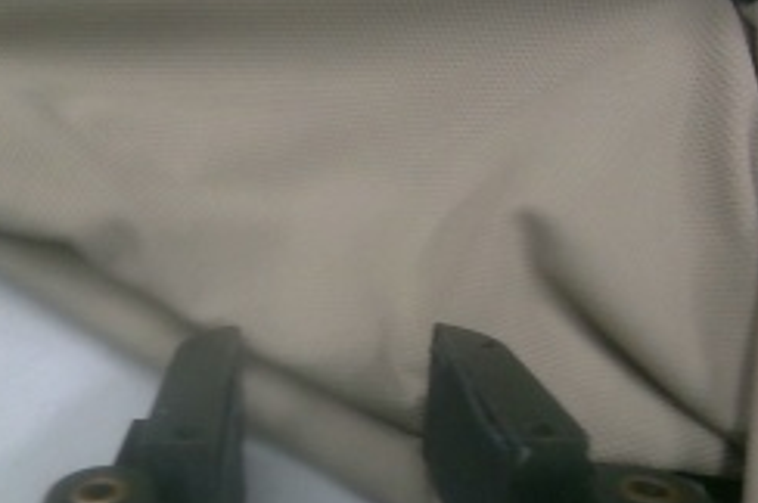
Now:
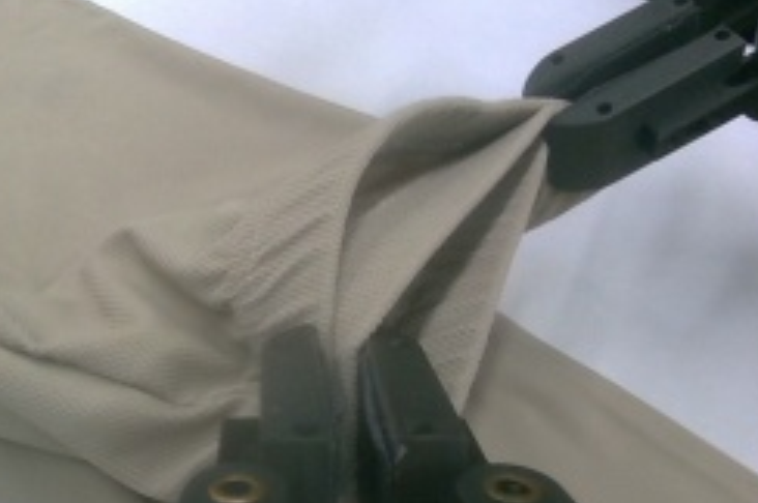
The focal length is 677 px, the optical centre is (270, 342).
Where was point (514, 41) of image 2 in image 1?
out of view
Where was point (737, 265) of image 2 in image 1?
out of view
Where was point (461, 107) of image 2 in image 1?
out of view
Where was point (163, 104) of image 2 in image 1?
out of view
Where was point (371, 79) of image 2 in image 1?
out of view
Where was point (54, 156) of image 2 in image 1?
out of view
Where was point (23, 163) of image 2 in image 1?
out of view
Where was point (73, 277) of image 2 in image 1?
out of view
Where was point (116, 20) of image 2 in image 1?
out of view
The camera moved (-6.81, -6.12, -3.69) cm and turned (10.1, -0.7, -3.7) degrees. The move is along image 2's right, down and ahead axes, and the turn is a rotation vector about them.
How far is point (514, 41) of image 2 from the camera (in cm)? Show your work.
Match in image 1: out of view, so can't triangulate
Depth by eye ≈ 34.1 cm
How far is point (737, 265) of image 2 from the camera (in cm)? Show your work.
Match in image 1: out of view, so can't triangulate
Depth by eye ≈ 26.3 cm
